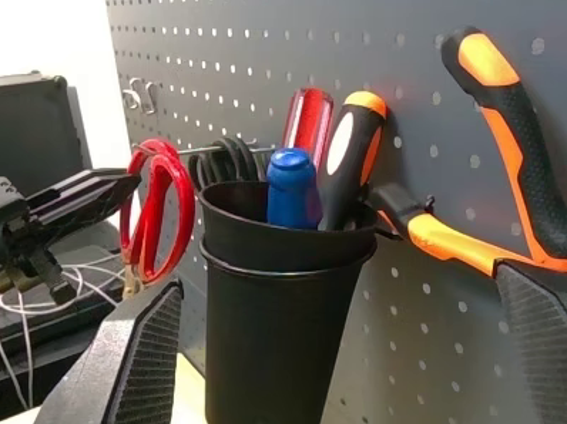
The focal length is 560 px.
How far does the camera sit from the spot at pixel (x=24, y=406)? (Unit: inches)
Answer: 29.9 inches.
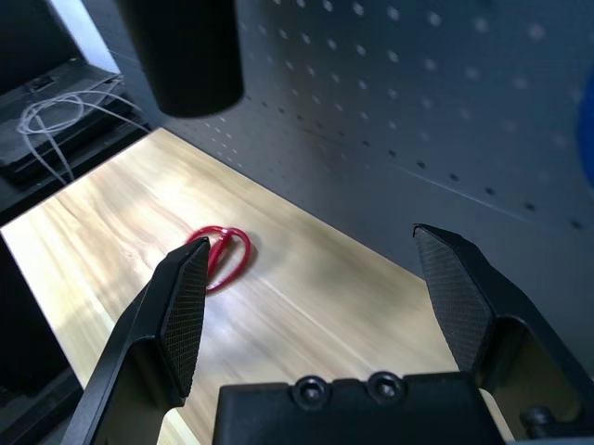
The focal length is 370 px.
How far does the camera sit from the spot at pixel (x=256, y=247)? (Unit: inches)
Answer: 15.8 inches.
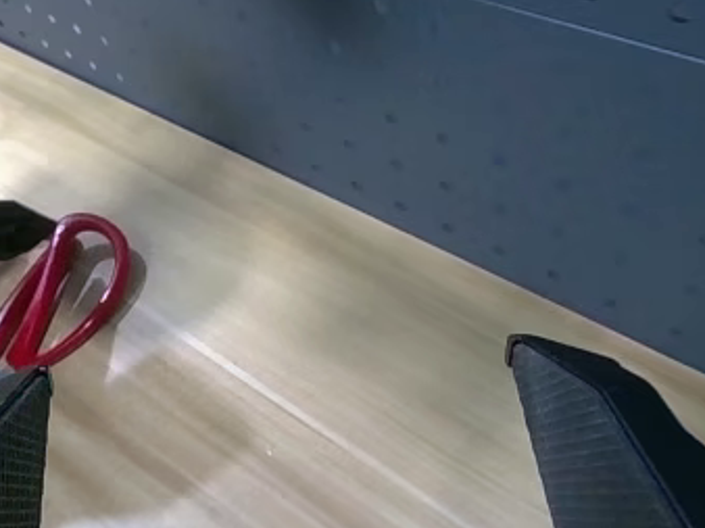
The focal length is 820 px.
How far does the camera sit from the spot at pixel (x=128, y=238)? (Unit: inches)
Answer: 14.9 inches.
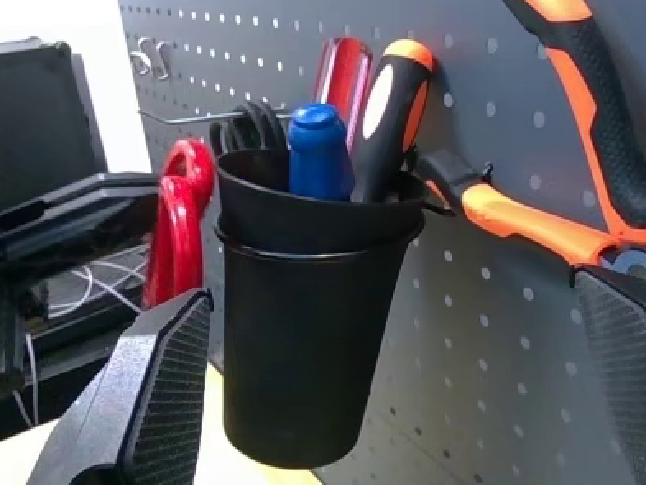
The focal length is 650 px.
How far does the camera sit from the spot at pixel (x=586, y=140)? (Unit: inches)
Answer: 7.4 inches.
